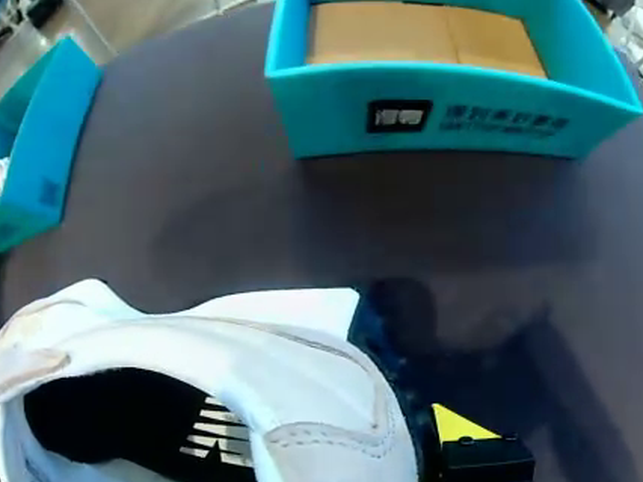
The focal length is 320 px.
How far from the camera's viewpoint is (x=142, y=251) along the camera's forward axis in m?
0.353

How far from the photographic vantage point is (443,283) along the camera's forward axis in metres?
0.305

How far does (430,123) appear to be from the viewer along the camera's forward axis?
28.1cm

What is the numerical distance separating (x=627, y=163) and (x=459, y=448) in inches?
20.46

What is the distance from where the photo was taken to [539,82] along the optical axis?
0.648 feet

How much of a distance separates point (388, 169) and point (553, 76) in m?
0.307

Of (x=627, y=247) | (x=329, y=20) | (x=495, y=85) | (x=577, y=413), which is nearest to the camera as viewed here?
(x=495, y=85)

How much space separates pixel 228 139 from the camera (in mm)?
370

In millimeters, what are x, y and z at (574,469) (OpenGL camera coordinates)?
(305, -288, -227)

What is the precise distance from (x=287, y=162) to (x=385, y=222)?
0.428ft

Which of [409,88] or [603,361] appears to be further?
[603,361]

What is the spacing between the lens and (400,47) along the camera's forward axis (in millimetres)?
373

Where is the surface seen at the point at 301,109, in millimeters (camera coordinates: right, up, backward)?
(-23, 114, -261)

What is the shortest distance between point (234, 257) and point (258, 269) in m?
0.031

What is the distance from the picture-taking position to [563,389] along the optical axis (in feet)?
0.849

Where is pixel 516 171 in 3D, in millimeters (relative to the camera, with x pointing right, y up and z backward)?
(226, 92, -324)

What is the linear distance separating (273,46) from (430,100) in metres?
0.140

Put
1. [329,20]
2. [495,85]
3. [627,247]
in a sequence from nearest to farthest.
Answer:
1. [495,85]
2. [627,247]
3. [329,20]

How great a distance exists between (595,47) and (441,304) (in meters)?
0.385

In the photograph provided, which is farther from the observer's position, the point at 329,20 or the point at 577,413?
the point at 329,20

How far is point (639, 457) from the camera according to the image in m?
0.203

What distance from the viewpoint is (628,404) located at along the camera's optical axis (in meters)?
0.233
